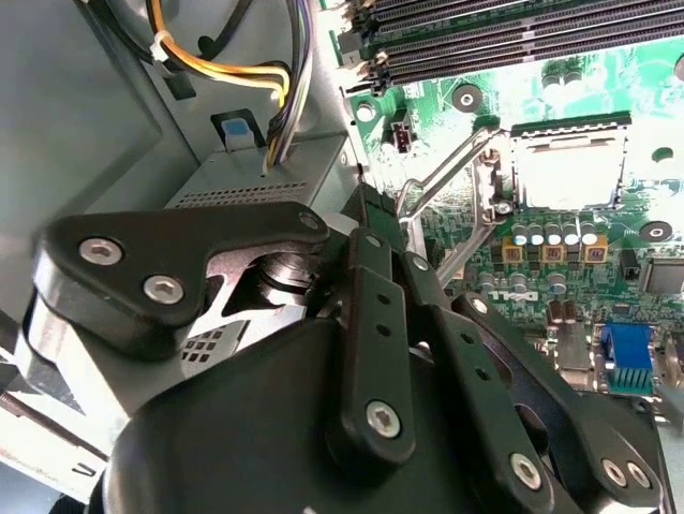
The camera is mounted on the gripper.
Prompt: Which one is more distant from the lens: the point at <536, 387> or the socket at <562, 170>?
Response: the socket at <562, 170>

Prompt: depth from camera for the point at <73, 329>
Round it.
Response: 7 centimeters

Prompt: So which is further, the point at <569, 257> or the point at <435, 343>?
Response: the point at <569, 257>

